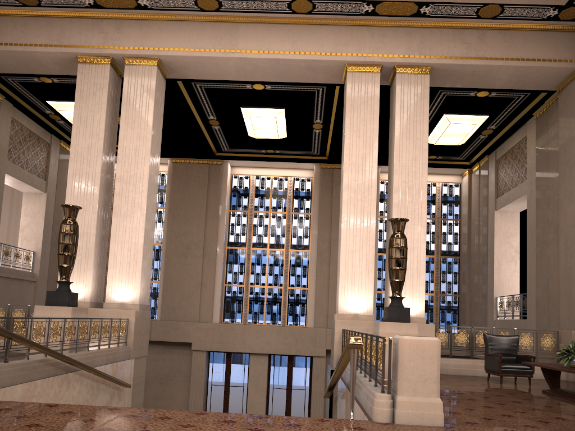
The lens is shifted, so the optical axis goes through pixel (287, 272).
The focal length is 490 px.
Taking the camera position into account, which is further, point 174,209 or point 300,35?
point 174,209

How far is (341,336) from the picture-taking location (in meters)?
9.64

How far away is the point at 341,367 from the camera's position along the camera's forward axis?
19.8ft

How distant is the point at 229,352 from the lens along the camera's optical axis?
54.9 ft

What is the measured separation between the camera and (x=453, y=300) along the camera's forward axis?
1720 cm

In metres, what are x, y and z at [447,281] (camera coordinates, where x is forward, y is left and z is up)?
(17.28, -5.60, -0.32)

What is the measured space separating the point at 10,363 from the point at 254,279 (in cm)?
1194

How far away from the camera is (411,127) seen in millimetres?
10295

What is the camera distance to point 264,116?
1329 cm

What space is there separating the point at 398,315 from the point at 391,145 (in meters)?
4.09

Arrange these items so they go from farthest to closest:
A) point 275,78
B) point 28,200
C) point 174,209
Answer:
point 174,209 → point 28,200 → point 275,78

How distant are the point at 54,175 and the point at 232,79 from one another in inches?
301

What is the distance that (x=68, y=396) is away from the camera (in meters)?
7.11

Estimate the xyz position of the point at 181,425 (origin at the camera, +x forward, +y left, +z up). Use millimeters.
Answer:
(4079, 873, -1266)

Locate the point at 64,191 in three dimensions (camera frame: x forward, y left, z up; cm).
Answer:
(1643, 739, 270)

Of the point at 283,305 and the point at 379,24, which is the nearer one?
the point at 379,24

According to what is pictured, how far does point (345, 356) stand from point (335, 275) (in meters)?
11.5

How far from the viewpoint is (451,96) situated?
1202 centimetres

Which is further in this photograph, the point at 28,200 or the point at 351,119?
the point at 28,200

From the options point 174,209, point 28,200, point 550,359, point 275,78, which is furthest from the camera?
point 174,209

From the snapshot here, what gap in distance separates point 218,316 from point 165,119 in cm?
657

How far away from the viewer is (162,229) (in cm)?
1775

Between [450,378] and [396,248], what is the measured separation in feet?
8.43
